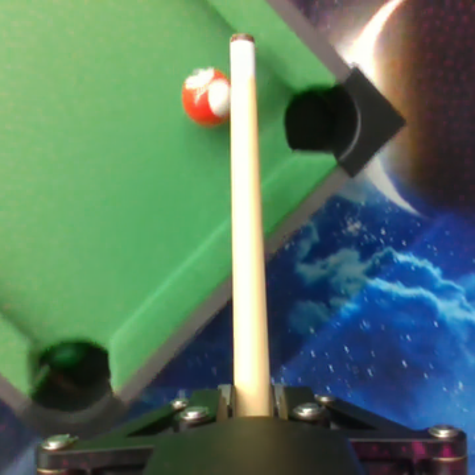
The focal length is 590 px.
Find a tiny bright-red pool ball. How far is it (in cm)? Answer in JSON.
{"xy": [203, 86], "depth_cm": 27.1}
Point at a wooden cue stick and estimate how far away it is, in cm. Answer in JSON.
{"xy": [251, 358], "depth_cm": 16.4}
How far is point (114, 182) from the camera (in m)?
0.292
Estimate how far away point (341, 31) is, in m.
0.353
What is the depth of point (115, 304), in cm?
29.8
